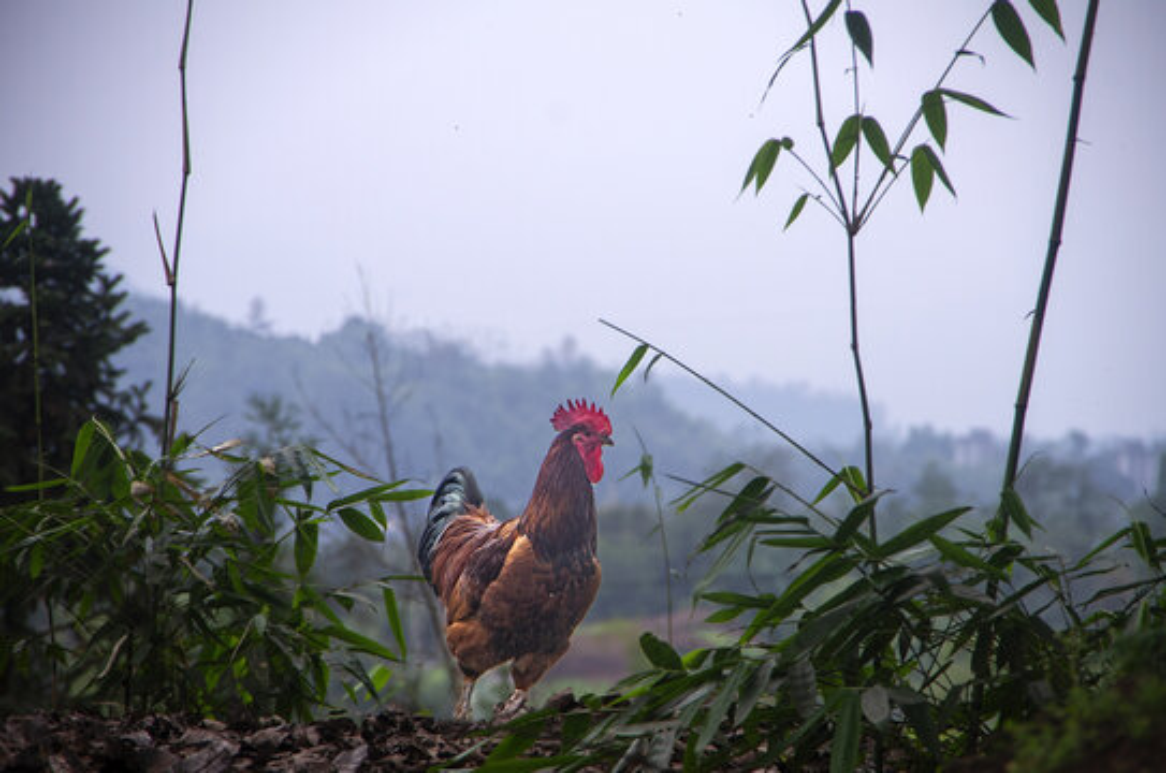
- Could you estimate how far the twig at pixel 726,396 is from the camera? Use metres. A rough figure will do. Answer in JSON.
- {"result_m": 2.2}
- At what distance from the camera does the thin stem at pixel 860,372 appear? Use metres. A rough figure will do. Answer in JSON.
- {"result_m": 2.2}
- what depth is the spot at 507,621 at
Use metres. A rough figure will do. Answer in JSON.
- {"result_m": 3.1}
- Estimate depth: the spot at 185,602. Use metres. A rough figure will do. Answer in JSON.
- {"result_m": 2.4}
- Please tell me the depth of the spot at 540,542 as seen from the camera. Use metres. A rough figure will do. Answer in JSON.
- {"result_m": 3.2}
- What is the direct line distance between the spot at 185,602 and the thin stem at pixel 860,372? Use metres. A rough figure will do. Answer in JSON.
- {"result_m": 1.3}
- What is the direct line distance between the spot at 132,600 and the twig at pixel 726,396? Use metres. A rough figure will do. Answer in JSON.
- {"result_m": 1.1}
